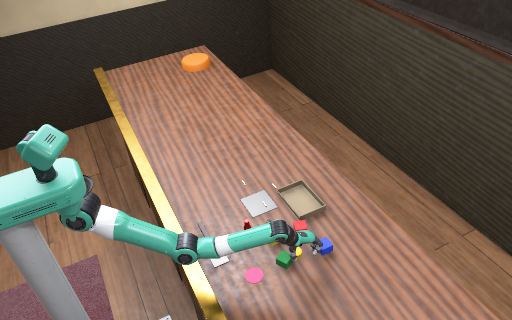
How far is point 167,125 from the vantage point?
9.192 feet

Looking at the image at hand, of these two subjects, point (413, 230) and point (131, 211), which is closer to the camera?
point (413, 230)

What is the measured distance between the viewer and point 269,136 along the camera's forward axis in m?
2.613

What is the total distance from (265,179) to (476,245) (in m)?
1.738

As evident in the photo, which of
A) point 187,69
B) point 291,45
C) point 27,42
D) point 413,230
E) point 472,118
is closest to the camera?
point 472,118

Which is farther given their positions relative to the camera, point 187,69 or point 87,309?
point 187,69

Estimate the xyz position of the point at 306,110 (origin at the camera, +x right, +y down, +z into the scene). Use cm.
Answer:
(54.1, -53.0, 459.5)

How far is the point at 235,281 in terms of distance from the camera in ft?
5.907

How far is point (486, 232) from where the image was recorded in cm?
305.9

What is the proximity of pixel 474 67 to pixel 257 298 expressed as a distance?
6.616 ft

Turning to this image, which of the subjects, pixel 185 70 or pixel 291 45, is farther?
pixel 291 45

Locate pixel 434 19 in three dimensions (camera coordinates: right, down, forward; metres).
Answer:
(1.191, -0.938, 2.863)

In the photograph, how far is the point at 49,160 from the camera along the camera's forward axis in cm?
128.1

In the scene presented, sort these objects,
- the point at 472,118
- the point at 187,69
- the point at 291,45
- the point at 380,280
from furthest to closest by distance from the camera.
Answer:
the point at 291,45 > the point at 187,69 > the point at 472,118 > the point at 380,280

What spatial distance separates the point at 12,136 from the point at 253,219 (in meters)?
3.473

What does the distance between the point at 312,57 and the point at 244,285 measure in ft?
10.364

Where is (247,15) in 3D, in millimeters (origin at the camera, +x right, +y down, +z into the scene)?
(-97, -1647, 4889)

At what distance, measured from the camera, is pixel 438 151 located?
10.582ft

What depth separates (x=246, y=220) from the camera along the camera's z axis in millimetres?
1963

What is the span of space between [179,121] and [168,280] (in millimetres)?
1111

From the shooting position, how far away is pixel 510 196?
9.075 ft

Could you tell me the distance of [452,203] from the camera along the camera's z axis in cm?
327.6

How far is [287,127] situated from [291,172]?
438 mm
